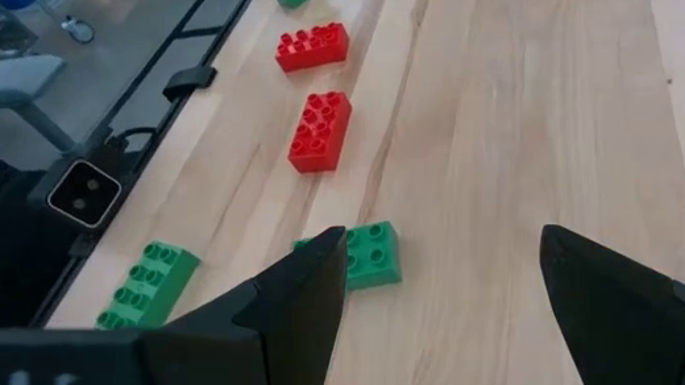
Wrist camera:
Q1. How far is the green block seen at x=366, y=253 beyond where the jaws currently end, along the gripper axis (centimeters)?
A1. The green block seen at x=366, y=253 is 12 centimeters ahead.

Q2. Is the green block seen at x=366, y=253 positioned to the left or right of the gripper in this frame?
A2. I'm going with left.

